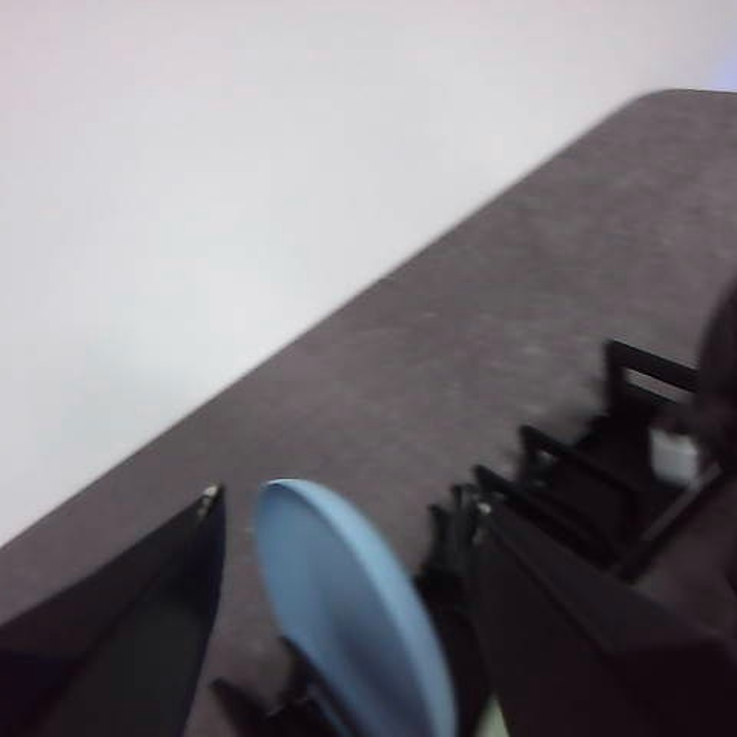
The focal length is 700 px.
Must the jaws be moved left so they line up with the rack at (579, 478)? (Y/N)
N
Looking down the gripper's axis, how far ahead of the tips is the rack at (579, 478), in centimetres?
~34.4cm
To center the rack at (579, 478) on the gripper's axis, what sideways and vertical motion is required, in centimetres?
right 17.6cm, down 18.6cm
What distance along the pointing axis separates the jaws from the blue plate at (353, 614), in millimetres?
~266mm
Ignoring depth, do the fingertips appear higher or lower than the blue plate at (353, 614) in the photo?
higher
